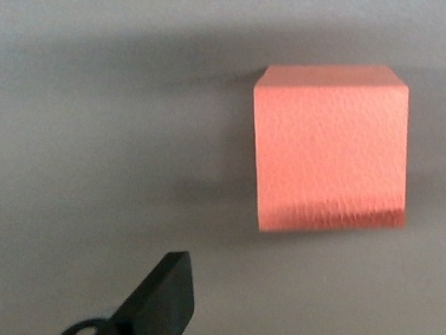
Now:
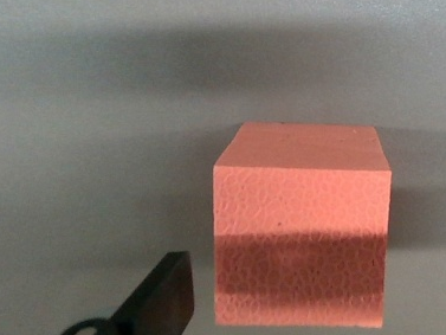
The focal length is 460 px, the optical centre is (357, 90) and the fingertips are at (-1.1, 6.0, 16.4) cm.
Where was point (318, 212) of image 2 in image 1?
[346, 125]
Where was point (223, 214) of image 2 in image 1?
[263, 131]
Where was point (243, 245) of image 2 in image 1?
[281, 158]
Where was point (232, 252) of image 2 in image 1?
[272, 164]
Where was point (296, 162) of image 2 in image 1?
[325, 83]
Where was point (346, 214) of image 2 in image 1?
[370, 127]
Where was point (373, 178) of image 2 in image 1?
[393, 93]
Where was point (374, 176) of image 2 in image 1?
[394, 92]
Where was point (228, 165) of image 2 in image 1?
[267, 85]
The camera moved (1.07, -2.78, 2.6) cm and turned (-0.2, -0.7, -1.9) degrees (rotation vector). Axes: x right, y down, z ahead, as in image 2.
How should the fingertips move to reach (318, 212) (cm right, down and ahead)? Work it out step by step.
In image 1: (346, 125)
Lens distortion: small
With the camera's turn undone = (346, 125) rotated by (0.2, 0.7, 1.9) degrees = (350, 123)
Parallax in y = 123 − 212 = -89 px
Pixels from centre = 123 − 90 = 33 px
Depth = (focal length × move down − pixels from centre × move ahead) / parallax = (460 × (-2.78) − 33 × 2.6) / (-89) = (-1278.8 − 85.8) / (-89) = -1364.6 / (-89) = 15.3 cm
Right of the camera = (x − centre x) × depth / focal length = (318 − 357) × 15.3 / 460 = -1.3 cm
Down from the camera = (y − centre y) × depth / focal length = (212 − 90) × 15.3 / 460 = 4.1 cm
From the fingertips = (right, down, depth) − fingertips = (-1.3, 4.1, 15.3) − (-1.1, 6.0, 16.4) = (-0.2, -1.9, -1.1) cm
If I closed now, would that point be between the fingertips? no
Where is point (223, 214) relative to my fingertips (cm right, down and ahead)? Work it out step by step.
In image 1: (263, 131)
Lens distortion: small
With the camera's turn undone = (263, 131) rotated by (0.2, 0.7, 1.9) degrees = (268, 126)
Parallax in y = 126 − 214 = -88 px
Pixels from centre = 126 − 90 = 36 px
Depth = (focal length × move down − pixels from centre × move ahead) / parallax = (460 × (-2.78) − 36 × 2.6) / (-88) = (-1278.8 − 93.6) / (-88) = -1372.4 / (-88) = 15.6 cm
Right of the camera = (x − centre x) × depth / focal length = (223 − 357) × 15.6 / 460 = -4.5 cm
Down from the camera = (y − centre y) × depth / focal length = (214 − 90) × 15.6 / 460 = 4.2 cm
From the fingertips = (right, down, depth) − fingertips = (-4.5, 4.2, 15.6) − (-1.1, 6.0, 16.4) = (-3.4, -1.8, -0.8) cm
If I closed now, would that point be between the fingertips? no
